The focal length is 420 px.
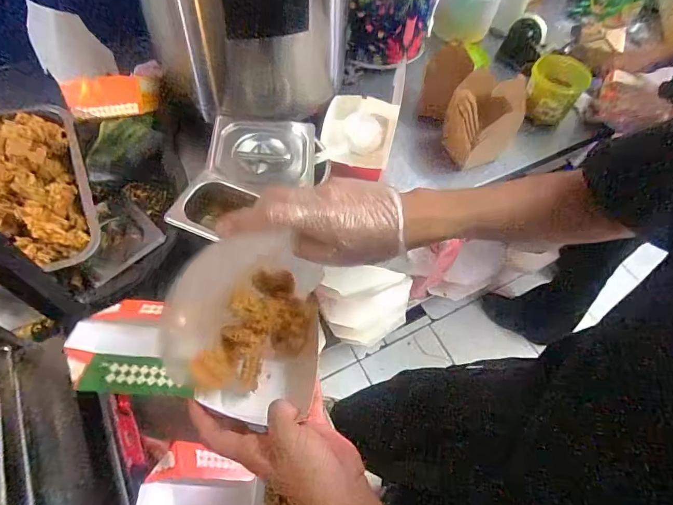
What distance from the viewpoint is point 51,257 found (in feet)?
1.76

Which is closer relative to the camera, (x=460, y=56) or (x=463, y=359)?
(x=460, y=56)

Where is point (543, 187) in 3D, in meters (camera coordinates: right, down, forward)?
(0.208, -0.065, 0.411)

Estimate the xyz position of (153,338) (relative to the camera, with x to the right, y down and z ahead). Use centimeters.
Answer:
(-17.9, 8.4, 41.6)

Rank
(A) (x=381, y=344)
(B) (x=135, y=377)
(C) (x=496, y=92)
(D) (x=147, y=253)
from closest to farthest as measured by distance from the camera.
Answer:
(B) (x=135, y=377)
(D) (x=147, y=253)
(C) (x=496, y=92)
(A) (x=381, y=344)

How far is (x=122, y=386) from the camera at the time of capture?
389 mm

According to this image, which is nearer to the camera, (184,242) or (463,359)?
(184,242)

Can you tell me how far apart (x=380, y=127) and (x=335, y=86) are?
0.598 ft

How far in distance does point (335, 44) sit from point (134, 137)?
0.44 m

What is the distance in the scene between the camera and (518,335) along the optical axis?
1448mm

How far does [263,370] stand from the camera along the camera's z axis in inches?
17.52

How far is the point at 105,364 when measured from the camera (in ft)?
1.29

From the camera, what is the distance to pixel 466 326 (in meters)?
1.46

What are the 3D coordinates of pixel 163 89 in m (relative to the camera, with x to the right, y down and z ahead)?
(-0.306, -0.289, 0.731)

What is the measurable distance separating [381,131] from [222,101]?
0.31 metres

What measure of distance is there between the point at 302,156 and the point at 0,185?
16.70 inches

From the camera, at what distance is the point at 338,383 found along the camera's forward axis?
138.2 centimetres

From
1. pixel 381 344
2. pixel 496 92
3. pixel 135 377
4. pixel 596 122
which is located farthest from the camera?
pixel 381 344

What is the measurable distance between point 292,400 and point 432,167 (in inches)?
21.56

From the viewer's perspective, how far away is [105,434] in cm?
44.3

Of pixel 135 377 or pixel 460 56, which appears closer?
pixel 135 377

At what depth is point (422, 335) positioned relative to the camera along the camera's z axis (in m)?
1.46

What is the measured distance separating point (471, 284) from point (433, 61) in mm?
754
